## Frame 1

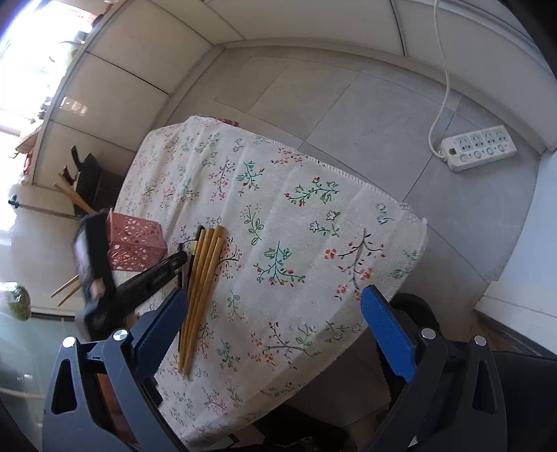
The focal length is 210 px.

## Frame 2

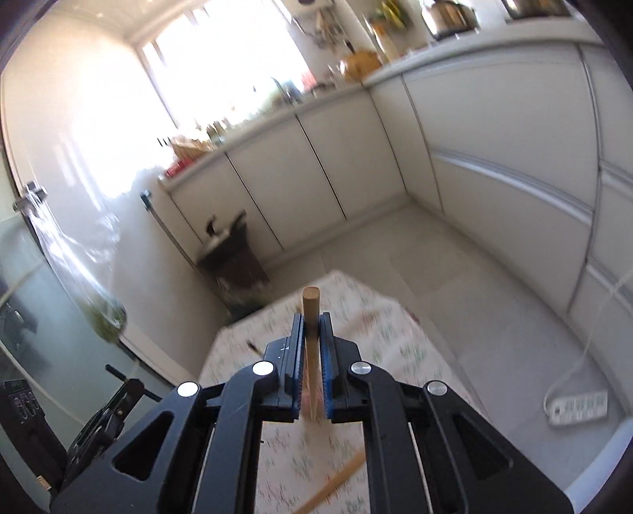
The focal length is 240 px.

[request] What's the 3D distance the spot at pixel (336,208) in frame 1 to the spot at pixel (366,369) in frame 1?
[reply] 16.5 inches
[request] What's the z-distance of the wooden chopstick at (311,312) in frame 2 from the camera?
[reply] 4.6 inches
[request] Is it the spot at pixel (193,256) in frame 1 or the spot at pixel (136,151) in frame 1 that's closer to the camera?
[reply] the spot at pixel (193,256) in frame 1
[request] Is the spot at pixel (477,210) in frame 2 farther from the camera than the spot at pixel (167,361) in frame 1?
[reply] yes
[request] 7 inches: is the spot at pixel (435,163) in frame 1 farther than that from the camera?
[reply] yes
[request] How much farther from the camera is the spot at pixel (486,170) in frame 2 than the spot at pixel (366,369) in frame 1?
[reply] 7.1 inches
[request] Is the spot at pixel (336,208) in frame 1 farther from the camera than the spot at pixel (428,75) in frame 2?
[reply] no
